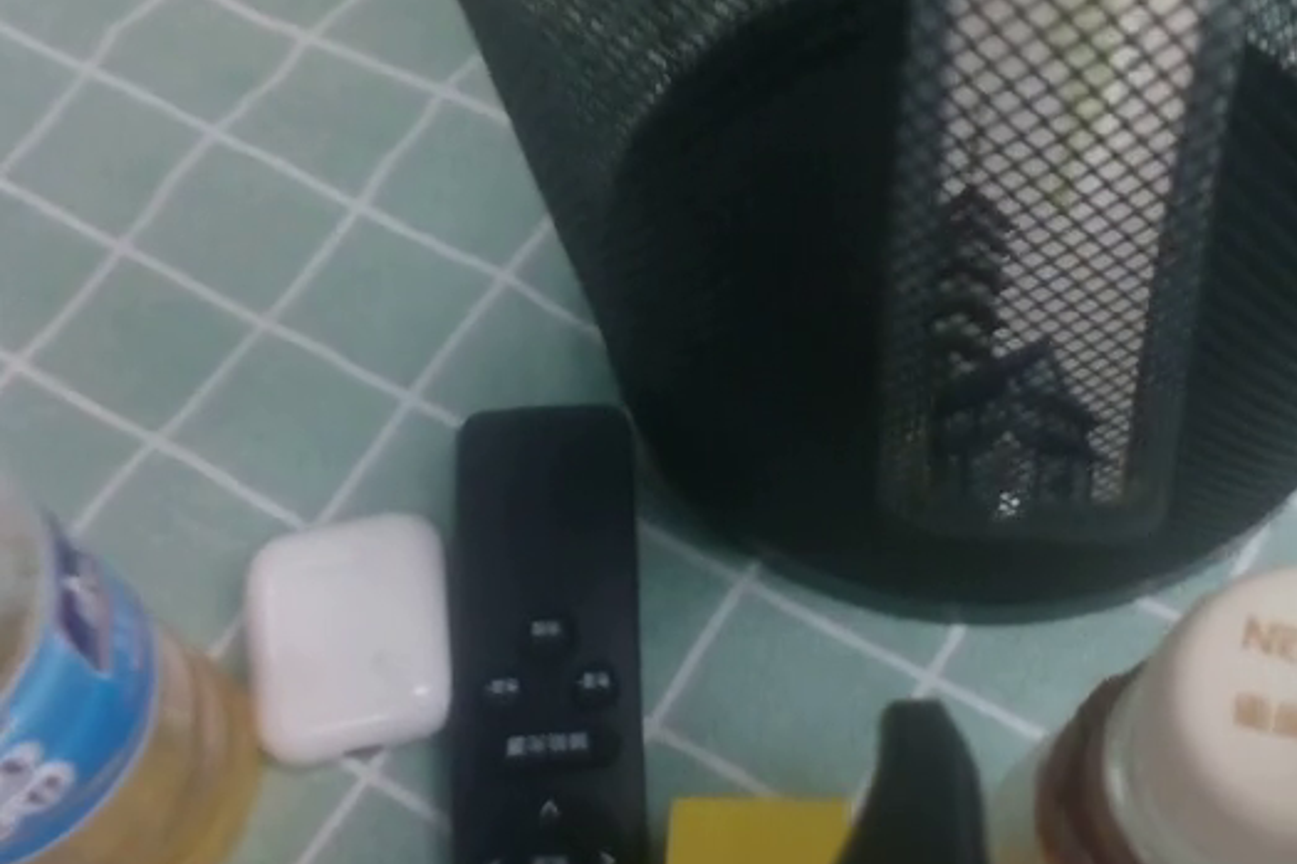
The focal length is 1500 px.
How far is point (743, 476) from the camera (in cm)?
30.8
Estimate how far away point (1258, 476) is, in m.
0.294
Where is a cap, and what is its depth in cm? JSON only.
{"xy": [1288, 694], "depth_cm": 15.6}
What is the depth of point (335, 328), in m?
0.389
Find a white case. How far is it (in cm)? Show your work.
Location: (350, 635)
Opposite edges: (339, 526), (354, 751)
Size in pixels = √((354 − 339)² + (751 − 526)²) = 225 px
True size ≈ 5.2 cm
Depth = focal length × true size / size in pixels = 1500 × 5.2 / 225 = 34.7 cm
